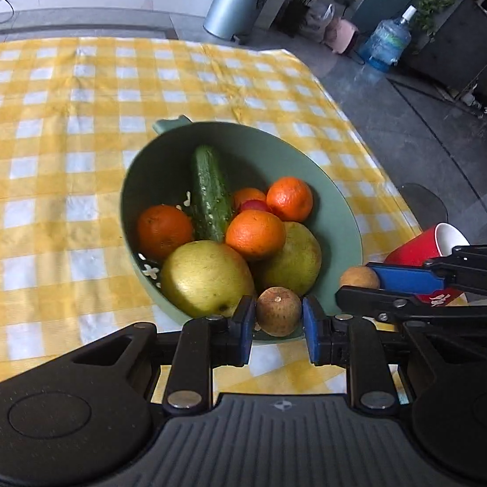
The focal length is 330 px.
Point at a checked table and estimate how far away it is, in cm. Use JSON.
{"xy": [37, 129], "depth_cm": 27.1}
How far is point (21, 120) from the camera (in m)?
0.265
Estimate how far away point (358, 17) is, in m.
2.127
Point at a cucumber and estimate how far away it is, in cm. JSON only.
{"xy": [210, 192], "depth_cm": 26.3}
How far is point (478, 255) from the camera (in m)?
0.188
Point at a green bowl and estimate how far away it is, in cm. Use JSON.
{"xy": [337, 213], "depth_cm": 30.2}
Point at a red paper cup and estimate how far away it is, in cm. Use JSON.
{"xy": [426, 246], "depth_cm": 33.1}
